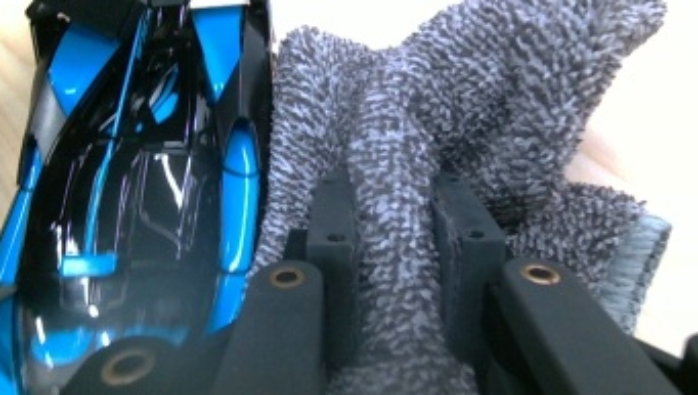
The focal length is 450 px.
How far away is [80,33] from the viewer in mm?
122

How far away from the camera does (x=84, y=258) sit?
0.318ft

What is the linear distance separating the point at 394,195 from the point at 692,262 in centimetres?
9.5

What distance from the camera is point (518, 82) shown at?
0.08 m

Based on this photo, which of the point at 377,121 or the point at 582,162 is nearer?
the point at 377,121

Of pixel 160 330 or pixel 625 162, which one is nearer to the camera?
pixel 160 330

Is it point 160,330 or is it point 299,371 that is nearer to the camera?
point 299,371

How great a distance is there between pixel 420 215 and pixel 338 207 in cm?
1.4

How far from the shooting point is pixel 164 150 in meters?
0.11

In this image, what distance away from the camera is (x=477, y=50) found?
8.3 cm

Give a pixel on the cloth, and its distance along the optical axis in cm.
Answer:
(488, 109), 8.5 cm

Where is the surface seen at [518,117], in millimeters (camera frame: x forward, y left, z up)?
(83, -32, 15)

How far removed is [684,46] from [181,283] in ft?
0.57

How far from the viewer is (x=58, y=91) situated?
11.6 centimetres

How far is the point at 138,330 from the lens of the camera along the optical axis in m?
0.09

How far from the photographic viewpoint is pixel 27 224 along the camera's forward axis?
0.338 ft

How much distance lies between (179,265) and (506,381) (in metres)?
0.07

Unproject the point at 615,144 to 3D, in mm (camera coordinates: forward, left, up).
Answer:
(134, -81, 16)
